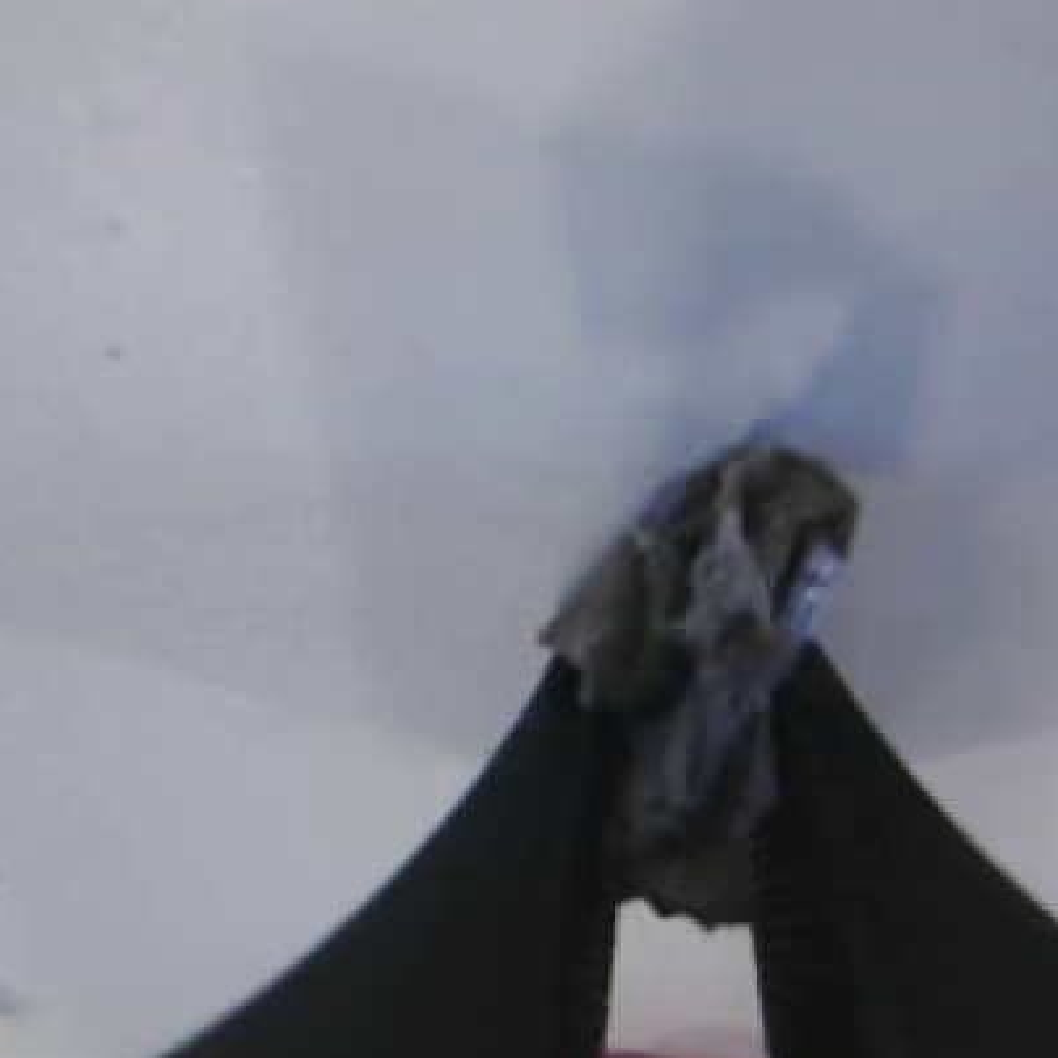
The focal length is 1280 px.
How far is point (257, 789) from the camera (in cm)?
12.8
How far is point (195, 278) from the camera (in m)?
0.099
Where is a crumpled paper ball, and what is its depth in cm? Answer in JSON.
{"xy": [711, 619], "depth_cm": 10.0}
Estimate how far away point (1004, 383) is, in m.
0.099
